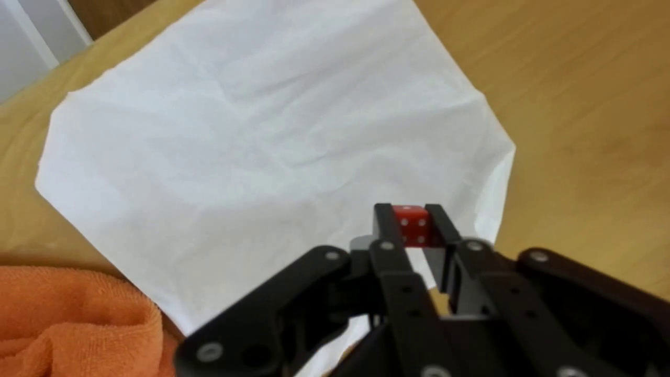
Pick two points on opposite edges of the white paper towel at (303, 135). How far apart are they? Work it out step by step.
True size ≈ 22.3 cm
Edge pixels: (57, 209), (472, 85)
Size in pixels = √((472 − 57)² + (209 − 85)²) = 433 px
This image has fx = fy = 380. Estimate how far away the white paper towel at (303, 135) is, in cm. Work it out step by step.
Distance from the camera = focal length × true size ÷ size in pixels = 380 × 22.3 ÷ 433 = 19.6 cm
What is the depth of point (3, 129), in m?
0.204
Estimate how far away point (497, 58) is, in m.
0.198
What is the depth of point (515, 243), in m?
0.215
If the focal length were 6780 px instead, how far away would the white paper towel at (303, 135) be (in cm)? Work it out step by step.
Distance from the camera = focal length × true size ÷ size in pixels = 6780 × 22.3 ÷ 433 = 349.2 cm
